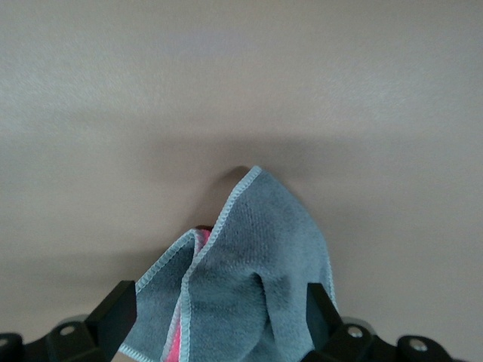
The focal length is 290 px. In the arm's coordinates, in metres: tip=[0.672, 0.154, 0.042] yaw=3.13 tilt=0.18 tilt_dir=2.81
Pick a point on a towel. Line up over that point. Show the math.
Towel: at (229, 286)
Where the gripper would land: (222, 282)
Error right in the image ≈ 0.003 m
Error up in the image ≈ -0.004 m
Image right, in the arm's axes = (cos(yaw), sin(yaw)) = (cos(3.13), sin(3.13)) = (-1.000, 0.012)
Image up, in the arm's axes = (-sin(yaw), cos(yaw)) = (-0.012, -1.000)
Move = error right × image right + error up × image up = 0.003 × (-1.000, 0.012) + (-0.004) × (-0.012, -1.000) = (-0.003, 0.004) m
New position = tip + move = (0.672, 0.154) + (-0.003, 0.004) = (0.669, 0.158) m
Distance to move = √((-0.003)² + 0.004²) = 0.005 m
Lined up to begin with (within 0.02 m)? 0.005 < 0.02, so yes
